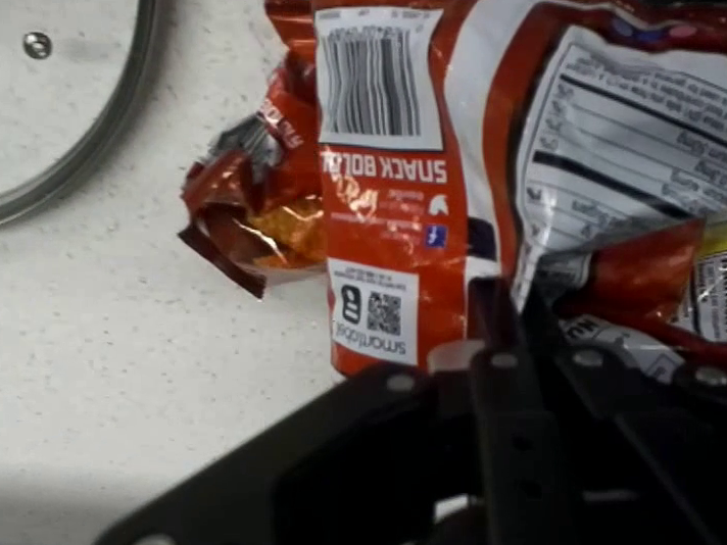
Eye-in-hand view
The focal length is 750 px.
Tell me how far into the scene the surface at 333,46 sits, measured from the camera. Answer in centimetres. About 15.8 centimetres.
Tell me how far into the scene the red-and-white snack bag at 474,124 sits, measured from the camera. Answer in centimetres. About 14.6 centimetres.
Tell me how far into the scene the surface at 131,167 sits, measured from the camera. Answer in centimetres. About 32.3 centimetres.
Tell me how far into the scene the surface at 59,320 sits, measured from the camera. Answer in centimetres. About 37.3 centimetres.
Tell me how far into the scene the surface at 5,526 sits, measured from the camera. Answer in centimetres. About 46.7 centimetres.
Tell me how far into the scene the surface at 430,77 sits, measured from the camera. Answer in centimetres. About 14.9 centimetres.
